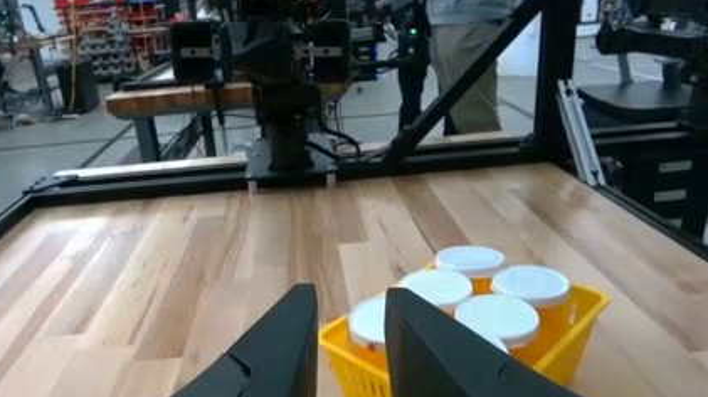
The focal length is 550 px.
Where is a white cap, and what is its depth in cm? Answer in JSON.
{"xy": [530, 283], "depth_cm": 33.4}
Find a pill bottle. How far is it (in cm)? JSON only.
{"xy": [478, 261], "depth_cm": 36.2}
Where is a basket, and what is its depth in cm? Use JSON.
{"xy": [362, 377], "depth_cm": 31.1}
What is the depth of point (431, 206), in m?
0.647
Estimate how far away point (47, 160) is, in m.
3.811
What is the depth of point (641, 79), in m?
2.148
